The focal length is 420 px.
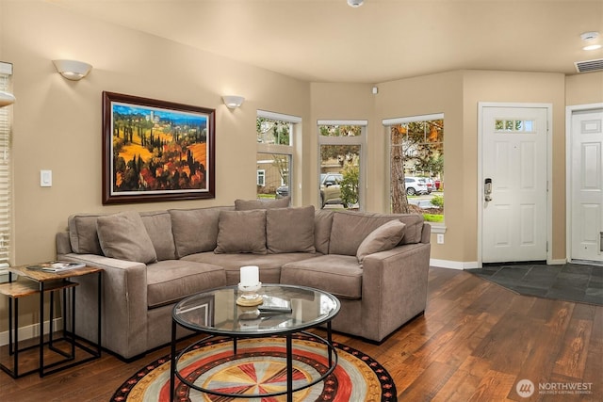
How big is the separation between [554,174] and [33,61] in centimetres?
586

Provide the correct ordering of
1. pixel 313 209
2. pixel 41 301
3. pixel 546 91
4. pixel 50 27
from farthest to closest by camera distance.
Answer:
1. pixel 546 91
2. pixel 313 209
3. pixel 50 27
4. pixel 41 301

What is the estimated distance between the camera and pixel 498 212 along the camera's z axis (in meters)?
5.48

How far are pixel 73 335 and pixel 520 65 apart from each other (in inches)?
212

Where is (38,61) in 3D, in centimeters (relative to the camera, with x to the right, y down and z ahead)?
(-194, -103, 309)

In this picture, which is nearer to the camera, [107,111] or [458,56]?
[107,111]

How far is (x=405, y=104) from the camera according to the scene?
5.76m

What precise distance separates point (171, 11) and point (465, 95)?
3.68m

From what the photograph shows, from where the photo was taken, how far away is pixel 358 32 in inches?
153

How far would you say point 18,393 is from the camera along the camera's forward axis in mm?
2240

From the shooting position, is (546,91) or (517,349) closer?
(517,349)

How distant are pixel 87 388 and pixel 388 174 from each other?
4743 millimetres

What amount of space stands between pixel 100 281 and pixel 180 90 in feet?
7.07

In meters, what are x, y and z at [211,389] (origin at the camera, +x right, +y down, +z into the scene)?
(-0.48, 1.00, 2.23)

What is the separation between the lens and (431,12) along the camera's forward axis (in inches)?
136

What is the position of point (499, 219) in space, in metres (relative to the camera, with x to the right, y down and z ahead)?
(2.59, 0.25, 5.49)

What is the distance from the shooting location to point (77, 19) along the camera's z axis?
3.32 m

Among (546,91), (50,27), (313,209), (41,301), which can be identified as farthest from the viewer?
(546,91)

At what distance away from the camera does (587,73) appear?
213 inches

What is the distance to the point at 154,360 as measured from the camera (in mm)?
2623

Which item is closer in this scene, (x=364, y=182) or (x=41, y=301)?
(x=41, y=301)

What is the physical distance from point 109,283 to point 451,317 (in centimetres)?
261

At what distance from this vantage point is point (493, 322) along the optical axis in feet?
10.9
